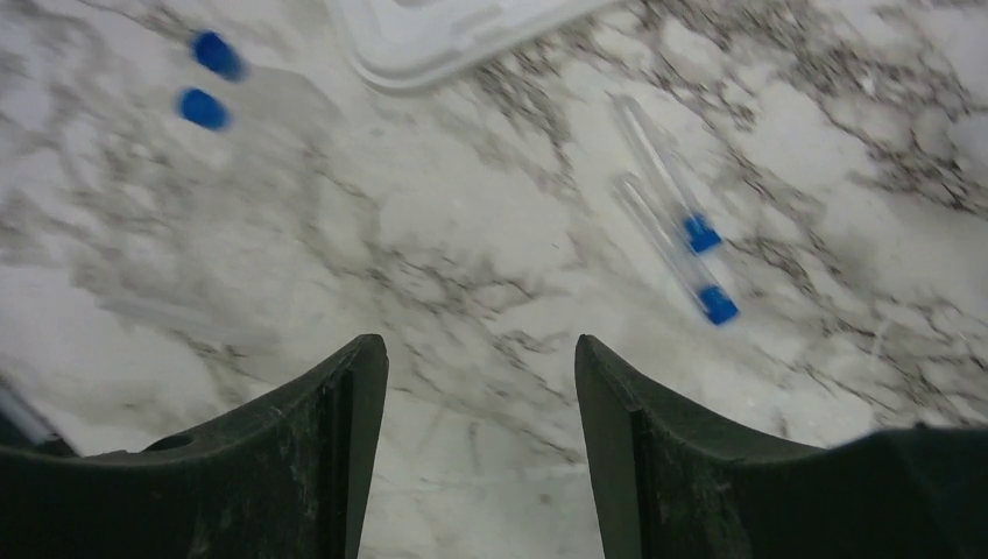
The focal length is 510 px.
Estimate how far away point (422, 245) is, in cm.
26.0
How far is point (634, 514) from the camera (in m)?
0.083
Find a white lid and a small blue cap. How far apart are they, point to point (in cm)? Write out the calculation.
White lid: pixel (416, 40), depth ≈ 25.4 cm
Small blue cap: pixel (718, 305), depth ≈ 23.2 cm
Offset across the image ≈ 19.5 cm
Depth offset = 25.4 - 23.2 = 2.2 cm
Total distance = √(offset across the image² + depth offset²) = √(19.5² + 2.2²) = 19.6 cm
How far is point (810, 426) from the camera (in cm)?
23.1
